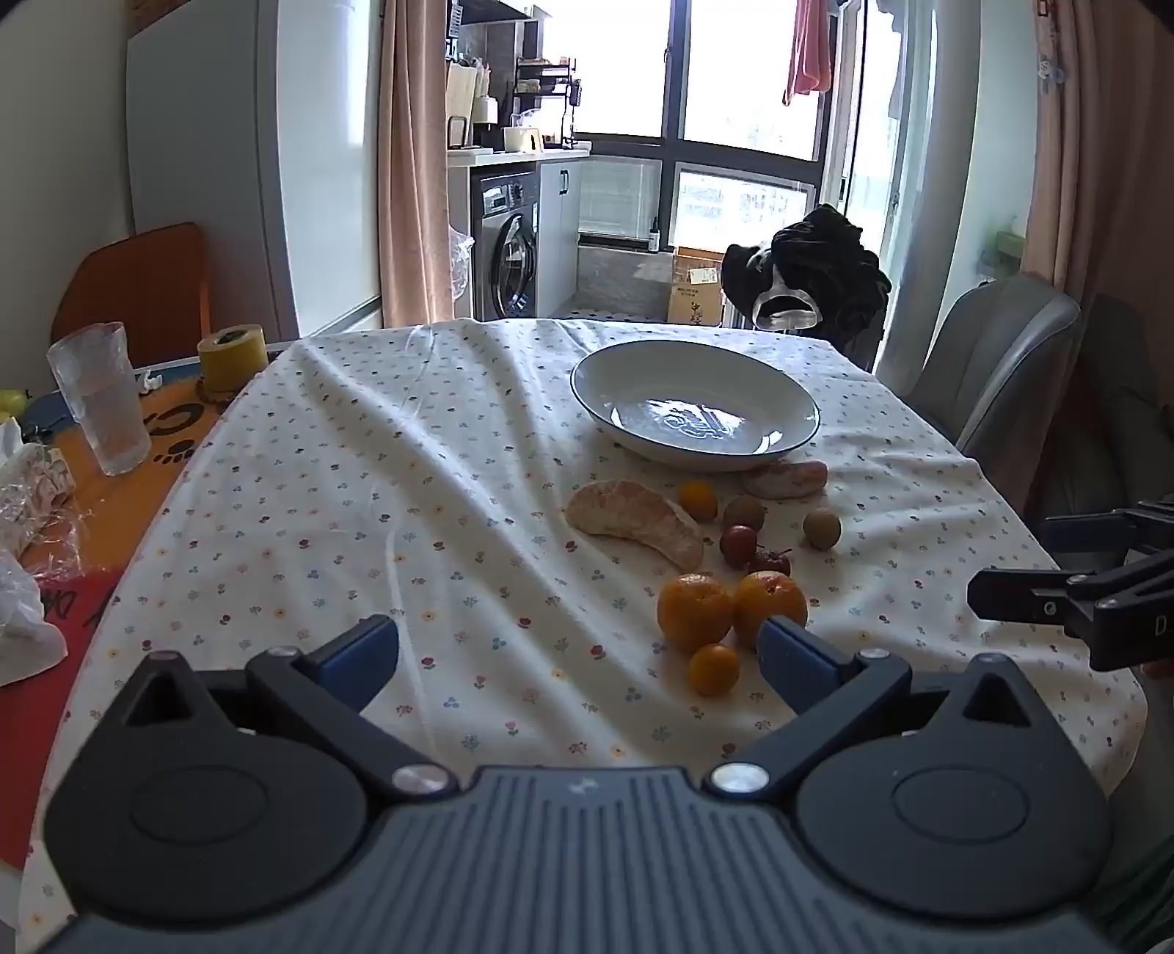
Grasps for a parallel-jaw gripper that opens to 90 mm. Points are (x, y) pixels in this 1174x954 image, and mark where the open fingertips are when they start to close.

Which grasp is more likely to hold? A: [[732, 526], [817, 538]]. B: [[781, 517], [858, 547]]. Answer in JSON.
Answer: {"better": "B", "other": "finger_hits_object"}

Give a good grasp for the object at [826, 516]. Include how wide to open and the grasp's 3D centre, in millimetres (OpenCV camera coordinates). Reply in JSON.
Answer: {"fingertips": [[777, 530], [857, 536]], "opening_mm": 60, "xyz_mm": [160, 30, 341]}

